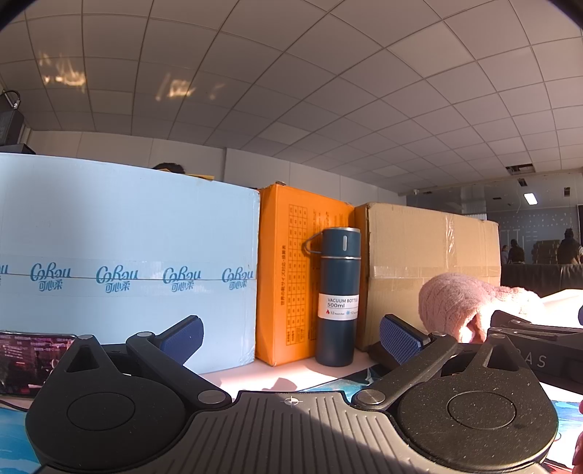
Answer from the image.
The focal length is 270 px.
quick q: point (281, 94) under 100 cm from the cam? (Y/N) N.
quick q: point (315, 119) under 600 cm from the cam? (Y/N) Y.
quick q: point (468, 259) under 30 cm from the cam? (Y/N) N.
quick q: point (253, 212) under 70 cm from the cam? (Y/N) Y.
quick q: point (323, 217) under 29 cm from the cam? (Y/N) N.
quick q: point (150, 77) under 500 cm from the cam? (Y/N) Y.
